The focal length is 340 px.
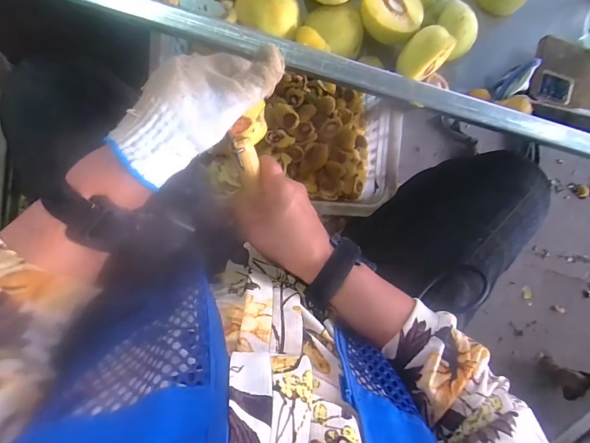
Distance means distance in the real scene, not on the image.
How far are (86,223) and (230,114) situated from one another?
4.93 inches

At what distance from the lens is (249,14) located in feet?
1.064

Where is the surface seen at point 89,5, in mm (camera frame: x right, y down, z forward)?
(-178, -187, 298)

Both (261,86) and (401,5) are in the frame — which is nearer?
(261,86)

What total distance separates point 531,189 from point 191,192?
358 millimetres

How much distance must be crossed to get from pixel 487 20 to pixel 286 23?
0.234 m

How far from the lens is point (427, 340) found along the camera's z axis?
275mm

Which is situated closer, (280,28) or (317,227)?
(317,227)

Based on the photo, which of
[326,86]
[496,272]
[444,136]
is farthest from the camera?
[444,136]

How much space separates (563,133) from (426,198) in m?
0.153

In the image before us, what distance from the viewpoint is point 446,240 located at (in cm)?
38.9

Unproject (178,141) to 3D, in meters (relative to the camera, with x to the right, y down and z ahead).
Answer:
(-0.082, -0.056, 0.241)

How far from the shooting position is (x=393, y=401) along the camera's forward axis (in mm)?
232

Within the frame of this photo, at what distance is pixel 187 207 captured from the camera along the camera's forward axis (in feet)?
0.947

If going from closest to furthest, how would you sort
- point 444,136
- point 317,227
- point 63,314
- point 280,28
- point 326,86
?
point 63,314 < point 317,227 < point 280,28 < point 326,86 < point 444,136

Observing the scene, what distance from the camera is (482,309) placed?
35.46 inches

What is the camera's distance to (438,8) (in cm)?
34.7

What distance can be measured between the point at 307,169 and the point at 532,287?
0.760 metres

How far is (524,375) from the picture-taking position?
895 millimetres

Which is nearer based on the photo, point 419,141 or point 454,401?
point 454,401

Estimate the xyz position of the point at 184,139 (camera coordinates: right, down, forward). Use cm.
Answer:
(-7.8, -5.8, 24.3)

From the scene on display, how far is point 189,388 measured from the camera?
0.179 meters

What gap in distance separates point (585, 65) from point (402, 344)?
36.7cm
